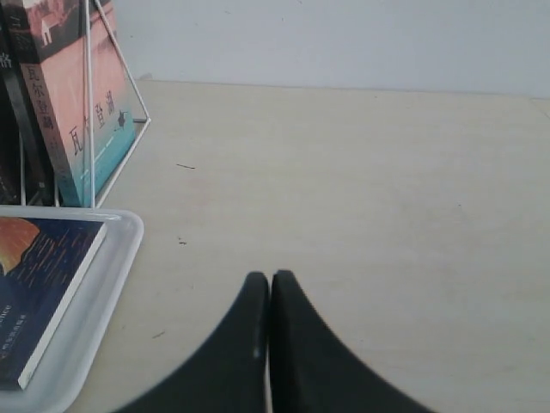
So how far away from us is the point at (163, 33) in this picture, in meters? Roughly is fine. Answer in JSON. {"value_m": 0.63}
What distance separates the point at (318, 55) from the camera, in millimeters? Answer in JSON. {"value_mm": 634}
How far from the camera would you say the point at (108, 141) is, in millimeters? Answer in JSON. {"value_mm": 440}
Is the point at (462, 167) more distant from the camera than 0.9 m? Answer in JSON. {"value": false}
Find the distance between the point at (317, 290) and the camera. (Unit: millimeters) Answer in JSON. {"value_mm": 341}
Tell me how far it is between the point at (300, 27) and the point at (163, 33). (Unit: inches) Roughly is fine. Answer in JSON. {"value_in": 8}
